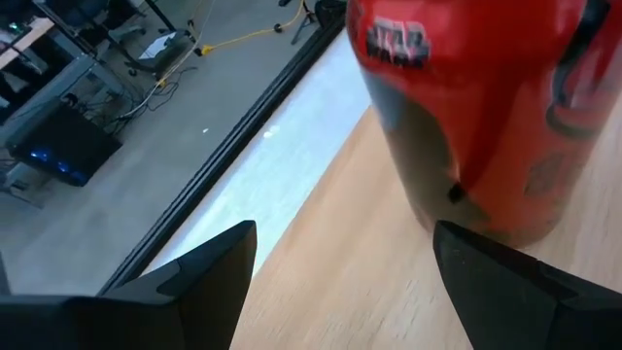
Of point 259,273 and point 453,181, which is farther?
point 259,273

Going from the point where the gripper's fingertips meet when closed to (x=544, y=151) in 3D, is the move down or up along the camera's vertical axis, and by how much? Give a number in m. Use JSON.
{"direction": "up", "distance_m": 0.026}

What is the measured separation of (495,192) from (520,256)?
0.022m

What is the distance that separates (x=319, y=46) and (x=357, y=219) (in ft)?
1.434

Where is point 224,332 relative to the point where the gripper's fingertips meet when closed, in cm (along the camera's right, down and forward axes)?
(-3.3, 2.0, -3.0)

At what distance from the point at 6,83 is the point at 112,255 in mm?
1502

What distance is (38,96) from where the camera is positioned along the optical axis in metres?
2.188

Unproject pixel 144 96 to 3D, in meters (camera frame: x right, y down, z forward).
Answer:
(-1.464, -0.699, 2.698)

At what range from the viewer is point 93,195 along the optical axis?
7.136 ft

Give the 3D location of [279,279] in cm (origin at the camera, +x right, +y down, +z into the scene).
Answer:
(-1.8, 5.5, 16.9)

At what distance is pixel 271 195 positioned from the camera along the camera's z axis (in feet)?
1.328

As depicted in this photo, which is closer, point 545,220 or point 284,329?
point 545,220

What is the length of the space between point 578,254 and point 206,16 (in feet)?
12.008

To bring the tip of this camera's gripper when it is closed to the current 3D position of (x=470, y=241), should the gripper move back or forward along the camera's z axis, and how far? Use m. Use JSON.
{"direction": "back", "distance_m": 0.023}

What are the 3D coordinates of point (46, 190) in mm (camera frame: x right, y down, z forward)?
(-2172, 101, 2523)

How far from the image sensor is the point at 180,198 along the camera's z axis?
452mm

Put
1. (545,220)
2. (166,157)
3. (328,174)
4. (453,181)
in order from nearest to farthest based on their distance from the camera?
(453,181)
(545,220)
(328,174)
(166,157)

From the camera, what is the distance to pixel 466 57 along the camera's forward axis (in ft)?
0.197

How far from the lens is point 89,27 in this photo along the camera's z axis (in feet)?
8.774

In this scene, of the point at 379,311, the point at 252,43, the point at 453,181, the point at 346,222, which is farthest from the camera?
the point at 252,43

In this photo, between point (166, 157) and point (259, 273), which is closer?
point (259, 273)

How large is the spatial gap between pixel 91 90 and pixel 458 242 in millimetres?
3184

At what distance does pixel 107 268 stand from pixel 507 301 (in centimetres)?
205.7

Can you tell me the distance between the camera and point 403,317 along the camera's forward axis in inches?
5.30

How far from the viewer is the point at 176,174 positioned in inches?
75.47

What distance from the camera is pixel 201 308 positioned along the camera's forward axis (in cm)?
6.8

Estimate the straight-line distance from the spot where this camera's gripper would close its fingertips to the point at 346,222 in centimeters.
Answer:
6.3
